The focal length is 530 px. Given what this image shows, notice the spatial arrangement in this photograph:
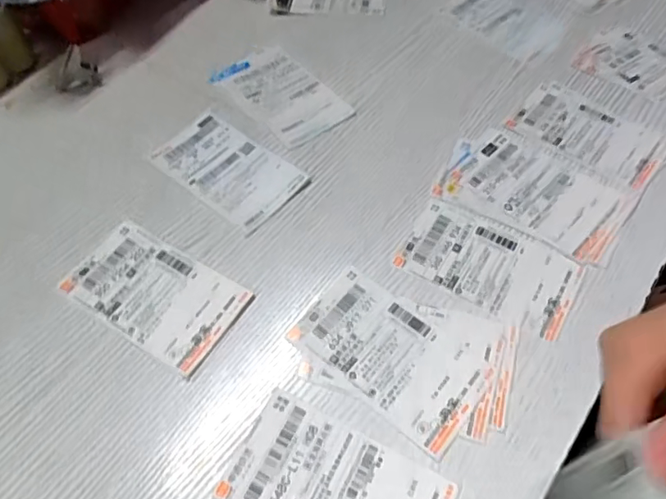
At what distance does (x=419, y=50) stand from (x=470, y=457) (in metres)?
0.39

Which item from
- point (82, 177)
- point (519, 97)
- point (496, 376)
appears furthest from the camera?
point (519, 97)

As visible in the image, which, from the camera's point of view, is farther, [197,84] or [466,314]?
[197,84]

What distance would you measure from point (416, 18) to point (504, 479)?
45.1 cm

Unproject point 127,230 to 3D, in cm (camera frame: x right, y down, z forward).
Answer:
(-16.5, -1.6, 42.6)

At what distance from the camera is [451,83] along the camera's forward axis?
1.688 feet

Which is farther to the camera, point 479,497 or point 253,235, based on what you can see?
point 253,235

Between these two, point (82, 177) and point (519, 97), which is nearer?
point (82, 177)

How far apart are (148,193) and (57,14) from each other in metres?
0.24

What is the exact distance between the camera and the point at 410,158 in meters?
0.47

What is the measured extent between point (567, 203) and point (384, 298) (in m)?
0.18

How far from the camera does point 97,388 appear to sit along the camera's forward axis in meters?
0.36

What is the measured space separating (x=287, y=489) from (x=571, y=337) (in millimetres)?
218

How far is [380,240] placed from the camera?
41.8 cm

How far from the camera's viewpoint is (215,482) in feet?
1.06

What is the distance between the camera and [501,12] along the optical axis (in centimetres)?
57.7

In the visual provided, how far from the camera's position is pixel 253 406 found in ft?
1.14

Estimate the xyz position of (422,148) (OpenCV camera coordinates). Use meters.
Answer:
(0.080, -0.089, 0.470)

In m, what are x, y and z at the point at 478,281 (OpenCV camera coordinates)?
(0.109, 0.024, 0.396)

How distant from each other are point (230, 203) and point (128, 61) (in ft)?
0.71

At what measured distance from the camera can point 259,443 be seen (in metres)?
0.34

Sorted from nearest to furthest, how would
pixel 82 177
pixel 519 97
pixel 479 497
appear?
pixel 479 497
pixel 82 177
pixel 519 97

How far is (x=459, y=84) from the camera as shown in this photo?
0.51 metres
